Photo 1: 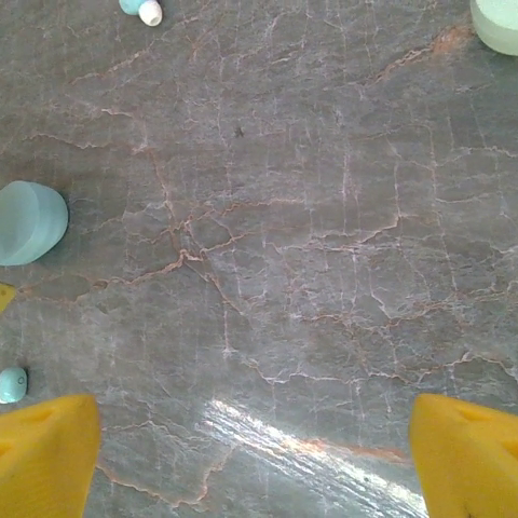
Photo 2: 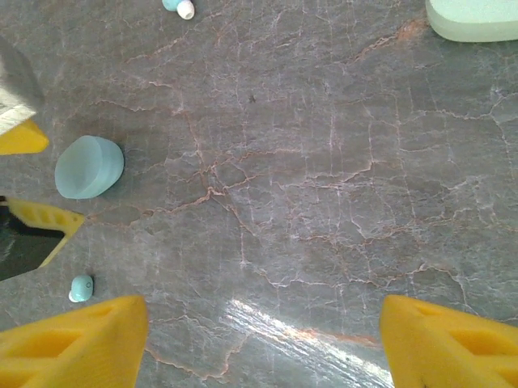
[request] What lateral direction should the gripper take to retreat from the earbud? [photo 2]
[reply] Right
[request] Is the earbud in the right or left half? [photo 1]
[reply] Left
